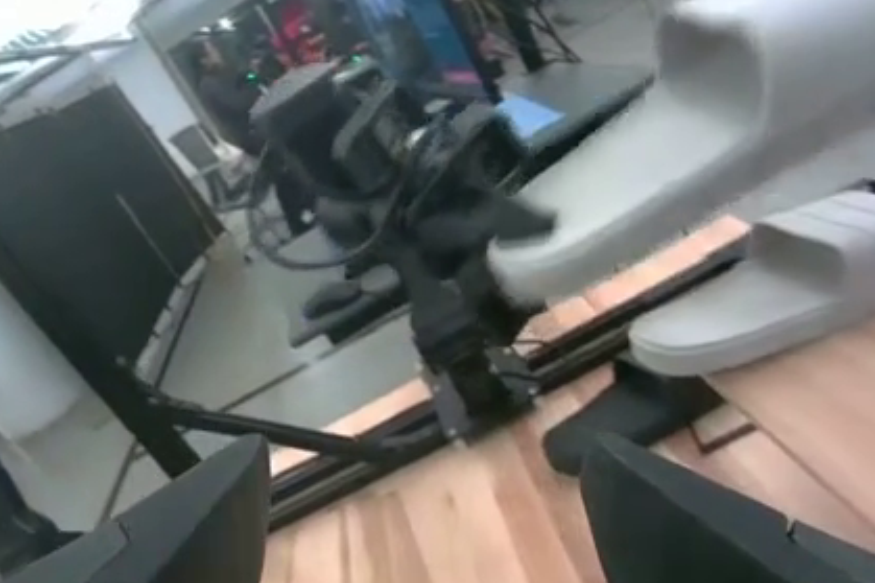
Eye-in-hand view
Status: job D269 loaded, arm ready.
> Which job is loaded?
D269
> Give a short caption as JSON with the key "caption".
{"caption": "A black robot arm and pale slide sandals above a wooden surface"}
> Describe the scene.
A tilted, slightly blurry view shows a black robot arm mounted on a dark rail beside a wood-grain surface. Two pale slide sandals are on the right, and dark gripper fingers show at the bottom edge. Behind them are a grey floor, dark panels and a blurry indoor area.
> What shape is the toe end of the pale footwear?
Rounded
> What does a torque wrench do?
It tightens a fastener to a chosen torque.
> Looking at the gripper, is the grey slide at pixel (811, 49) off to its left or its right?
right
